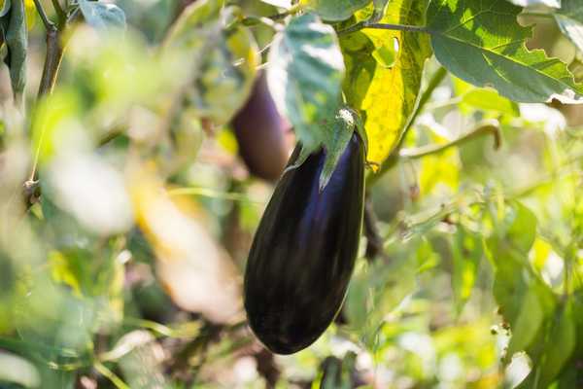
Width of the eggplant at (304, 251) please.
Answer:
~0.07 m.
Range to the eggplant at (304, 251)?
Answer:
~0.93 m.
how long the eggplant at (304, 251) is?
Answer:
~0.17 m.
